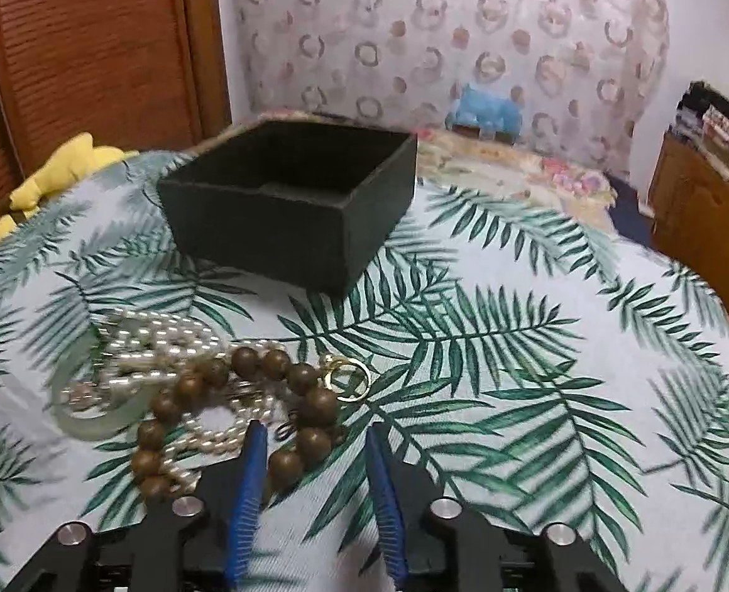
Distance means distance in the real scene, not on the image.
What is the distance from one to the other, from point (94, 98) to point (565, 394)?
121.8cm

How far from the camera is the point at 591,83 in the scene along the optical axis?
1.476 metres

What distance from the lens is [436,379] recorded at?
171mm

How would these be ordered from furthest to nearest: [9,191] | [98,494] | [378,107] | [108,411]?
[378,107]
[9,191]
[108,411]
[98,494]

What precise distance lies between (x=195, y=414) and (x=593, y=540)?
0.178 meters

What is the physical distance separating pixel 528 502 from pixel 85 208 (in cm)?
43.1

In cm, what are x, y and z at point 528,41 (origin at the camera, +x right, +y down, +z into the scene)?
(84.7, -127.4, 149.6)

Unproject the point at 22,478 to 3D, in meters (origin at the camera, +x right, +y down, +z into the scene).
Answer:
(-0.160, 0.083, 0.113)

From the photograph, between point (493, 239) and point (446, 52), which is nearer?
point (493, 239)

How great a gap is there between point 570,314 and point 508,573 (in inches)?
6.95

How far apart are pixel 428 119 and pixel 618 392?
6.671 ft

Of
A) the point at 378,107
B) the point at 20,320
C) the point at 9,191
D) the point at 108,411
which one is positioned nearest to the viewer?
the point at 108,411

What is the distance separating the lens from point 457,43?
1626 mm

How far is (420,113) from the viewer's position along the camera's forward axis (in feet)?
6.289

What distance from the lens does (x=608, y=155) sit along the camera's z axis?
64.31 inches

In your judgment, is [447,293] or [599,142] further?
[599,142]

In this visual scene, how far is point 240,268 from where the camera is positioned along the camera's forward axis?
226mm

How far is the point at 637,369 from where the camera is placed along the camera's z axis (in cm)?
17.6

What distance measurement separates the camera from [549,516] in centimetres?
12.1

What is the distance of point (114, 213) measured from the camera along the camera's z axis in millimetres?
296

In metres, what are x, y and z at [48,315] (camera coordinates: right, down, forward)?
(-0.210, 0.007, 0.196)

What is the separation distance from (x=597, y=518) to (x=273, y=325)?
0.179 metres

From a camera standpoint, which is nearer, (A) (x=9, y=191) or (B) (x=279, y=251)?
(B) (x=279, y=251)
